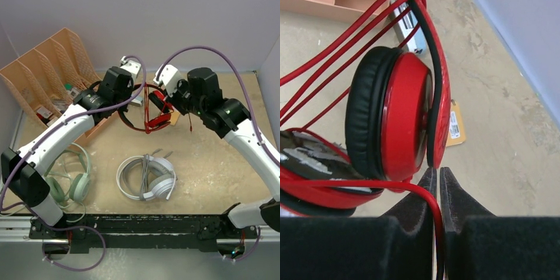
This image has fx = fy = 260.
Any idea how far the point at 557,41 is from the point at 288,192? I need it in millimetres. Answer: 540 millimeters
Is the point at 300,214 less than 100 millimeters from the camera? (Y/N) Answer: N
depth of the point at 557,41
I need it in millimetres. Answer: 496 millimeters
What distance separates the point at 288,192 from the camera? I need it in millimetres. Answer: 164 millimeters
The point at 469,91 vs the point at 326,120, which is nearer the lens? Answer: the point at 326,120
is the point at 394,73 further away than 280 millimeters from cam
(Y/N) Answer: N
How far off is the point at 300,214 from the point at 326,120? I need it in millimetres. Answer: 277 millimeters
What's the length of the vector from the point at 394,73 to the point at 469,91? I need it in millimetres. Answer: 397 millimeters
